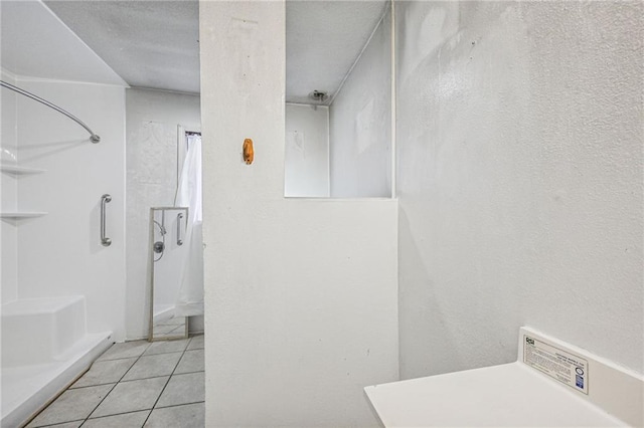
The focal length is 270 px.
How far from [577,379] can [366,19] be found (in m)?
1.75

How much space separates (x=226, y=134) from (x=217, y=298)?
675mm

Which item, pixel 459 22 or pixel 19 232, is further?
pixel 19 232

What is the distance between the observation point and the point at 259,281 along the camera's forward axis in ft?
3.80

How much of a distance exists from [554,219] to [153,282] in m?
2.79

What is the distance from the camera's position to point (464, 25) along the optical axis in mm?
894

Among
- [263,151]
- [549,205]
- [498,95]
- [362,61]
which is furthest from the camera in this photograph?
[362,61]

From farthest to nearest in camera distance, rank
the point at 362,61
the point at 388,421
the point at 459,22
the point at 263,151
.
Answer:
the point at 362,61 > the point at 263,151 > the point at 459,22 > the point at 388,421

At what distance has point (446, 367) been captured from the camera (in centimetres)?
99

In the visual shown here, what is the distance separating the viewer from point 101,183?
234cm

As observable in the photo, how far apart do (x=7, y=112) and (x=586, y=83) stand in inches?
133

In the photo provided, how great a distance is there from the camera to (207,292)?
1110 millimetres

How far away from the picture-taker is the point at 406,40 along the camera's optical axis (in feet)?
4.18

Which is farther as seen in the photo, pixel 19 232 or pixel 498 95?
pixel 19 232

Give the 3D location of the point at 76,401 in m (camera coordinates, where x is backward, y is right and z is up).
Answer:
(-1.58, -1.41, -1.08)

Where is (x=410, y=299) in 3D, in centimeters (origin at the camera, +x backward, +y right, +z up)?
(-120, 38, -38)

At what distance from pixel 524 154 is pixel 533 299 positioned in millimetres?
357

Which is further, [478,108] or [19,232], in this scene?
[19,232]

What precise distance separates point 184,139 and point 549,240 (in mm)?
2748

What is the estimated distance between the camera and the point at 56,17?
156 cm

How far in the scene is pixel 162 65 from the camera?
2082 mm

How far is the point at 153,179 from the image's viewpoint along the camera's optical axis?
8.12ft

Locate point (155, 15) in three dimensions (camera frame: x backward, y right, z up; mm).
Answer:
(-1565, -951, 1135)
